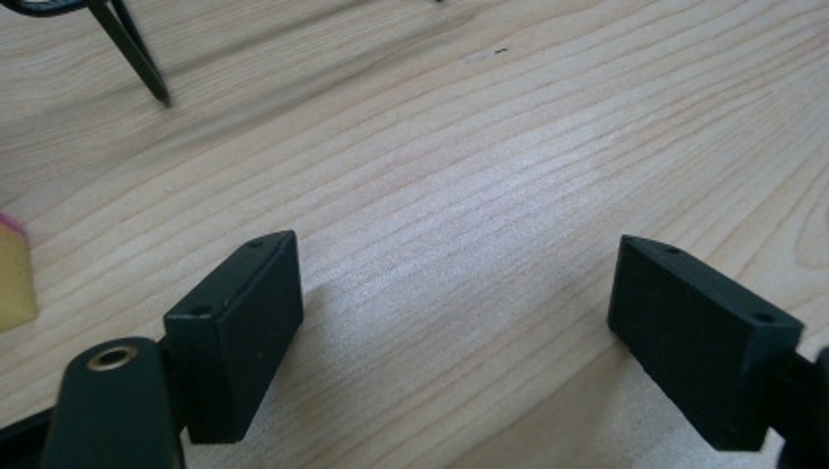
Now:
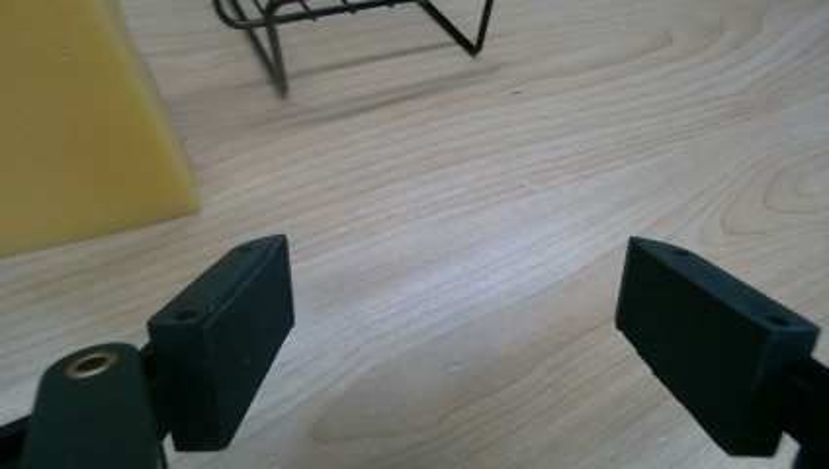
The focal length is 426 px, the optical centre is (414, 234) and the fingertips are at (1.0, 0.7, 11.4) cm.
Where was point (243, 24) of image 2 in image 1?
[47, 8]
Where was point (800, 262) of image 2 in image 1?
out of view
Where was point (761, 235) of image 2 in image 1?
out of view
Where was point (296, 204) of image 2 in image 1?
[183, 282]
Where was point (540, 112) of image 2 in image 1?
[539, 76]
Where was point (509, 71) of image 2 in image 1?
[490, 17]
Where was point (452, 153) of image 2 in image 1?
[414, 162]
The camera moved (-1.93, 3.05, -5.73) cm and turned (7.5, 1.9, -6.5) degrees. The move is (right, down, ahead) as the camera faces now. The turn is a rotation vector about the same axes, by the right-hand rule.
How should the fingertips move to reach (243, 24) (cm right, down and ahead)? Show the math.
In image 1: (47, 8)
Lens distortion: small
Corrected for the turn = (47, 8) rotated by (-7.5, -1.9, 6.5) degrees = (71, 32)
Disparity in x = 71 − 243 = -172 px
Pixels from centre = 71 − 414 = -343 px
Depth = (focal length × move right − pixels from centre × move ahead) ÷ disparity = (426 × (-1.93) − (-343) × (-5.73)) ÷ (-172) = (-822.18 − 1965.39) ÷ (-172) = -2787.57 ÷ (-172) = 16.2 cm
Right of the camera = (x − centre x) × depth ÷ focal length = (243 − 414) × 16.2 ÷ 426 = -6.5 cm
Down from the camera = (y − centre y) × depth ÷ focal length = (24 − 234) × 16.2 ÷ 426 = -8.0 cm
Offset = (right, down, depth) − fingertips = (-6.5, -8.0, 16.2) − (1.0, 0.7, 11.4) = (-7.5, -8.7, 4.8) cm
Between the fingers? no
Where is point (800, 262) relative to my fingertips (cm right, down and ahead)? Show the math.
In image 1: out of view, so can't triangulate
Estimated depth ≈ 16.8 cm
Right of the camera ≈ 15.4 cm
Down from the camera ≈ 1.1 cm
Offset = (right, down, depth) − fingertips = (15.4, 1.1, 16.8) − (1.0, 0.7, 11.4) = (14.4, 0.4, 5.4) cm
Between the fingers? no
